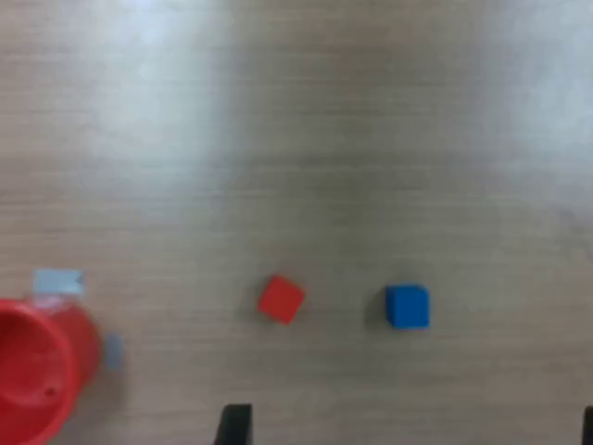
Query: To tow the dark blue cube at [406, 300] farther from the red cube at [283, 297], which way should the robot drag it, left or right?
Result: right
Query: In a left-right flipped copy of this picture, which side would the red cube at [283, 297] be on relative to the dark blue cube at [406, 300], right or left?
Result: right
